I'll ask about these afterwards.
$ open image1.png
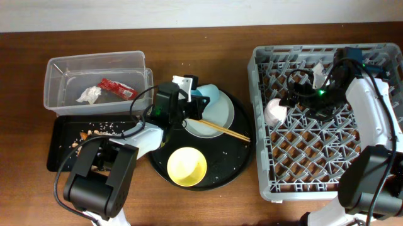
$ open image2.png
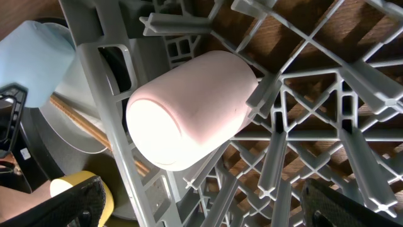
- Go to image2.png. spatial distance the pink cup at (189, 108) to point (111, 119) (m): 0.069
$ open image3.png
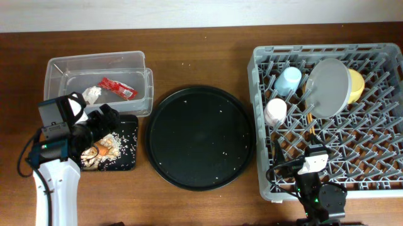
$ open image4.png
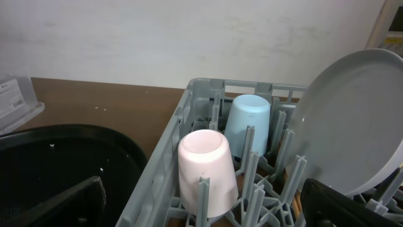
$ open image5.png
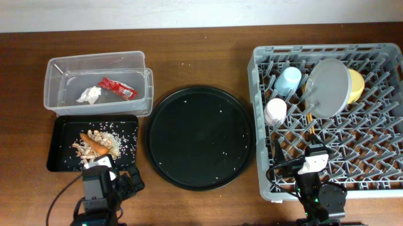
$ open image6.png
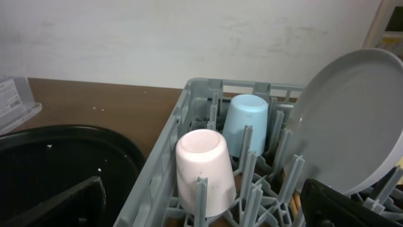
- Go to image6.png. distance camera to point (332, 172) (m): 0.240
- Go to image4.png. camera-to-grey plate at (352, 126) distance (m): 0.242
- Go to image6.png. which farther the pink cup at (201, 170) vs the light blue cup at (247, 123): light blue cup
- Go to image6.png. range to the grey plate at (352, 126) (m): 0.240
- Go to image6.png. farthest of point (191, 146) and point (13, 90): point (13, 90)
